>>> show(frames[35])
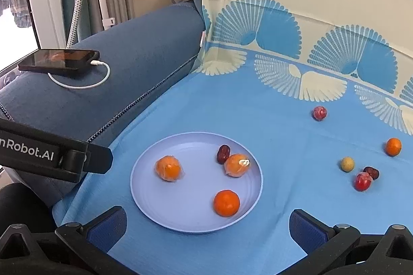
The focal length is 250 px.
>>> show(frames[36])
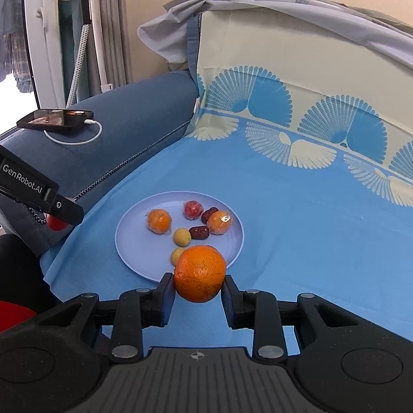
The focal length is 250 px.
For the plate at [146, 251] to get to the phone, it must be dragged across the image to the left.
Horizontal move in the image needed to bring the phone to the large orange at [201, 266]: right.
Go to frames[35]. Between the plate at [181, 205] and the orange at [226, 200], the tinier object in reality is the orange.
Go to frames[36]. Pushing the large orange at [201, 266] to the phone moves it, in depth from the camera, farther
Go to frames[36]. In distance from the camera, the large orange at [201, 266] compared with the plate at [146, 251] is closer.
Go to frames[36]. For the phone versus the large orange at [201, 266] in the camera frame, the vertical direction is up.
